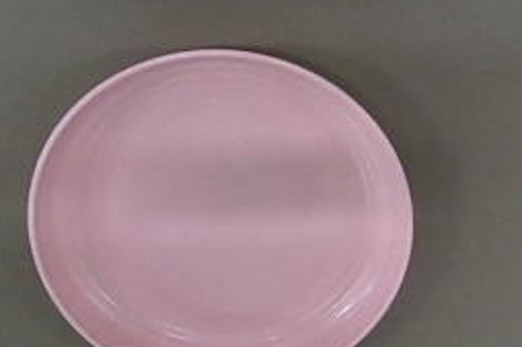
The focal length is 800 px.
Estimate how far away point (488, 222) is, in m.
0.441
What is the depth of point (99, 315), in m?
0.440
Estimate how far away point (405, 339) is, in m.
0.471
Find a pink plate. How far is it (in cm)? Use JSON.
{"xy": [222, 204], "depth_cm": 42.7}
